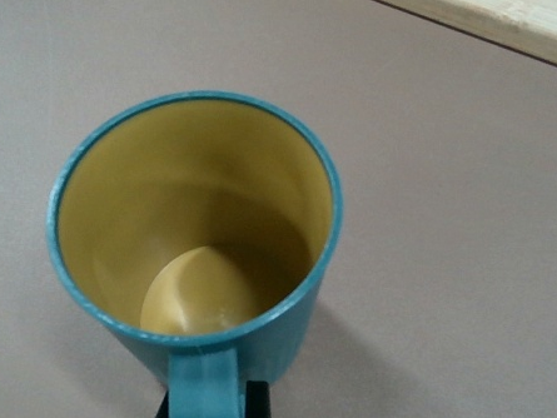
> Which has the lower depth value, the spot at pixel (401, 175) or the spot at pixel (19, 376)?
the spot at pixel (19, 376)
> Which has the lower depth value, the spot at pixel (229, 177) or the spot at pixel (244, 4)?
the spot at pixel (229, 177)
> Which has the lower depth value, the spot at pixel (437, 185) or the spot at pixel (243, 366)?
the spot at pixel (243, 366)
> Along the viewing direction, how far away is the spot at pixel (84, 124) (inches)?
11.5 inches
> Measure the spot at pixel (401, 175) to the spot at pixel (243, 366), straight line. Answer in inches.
6.1 inches
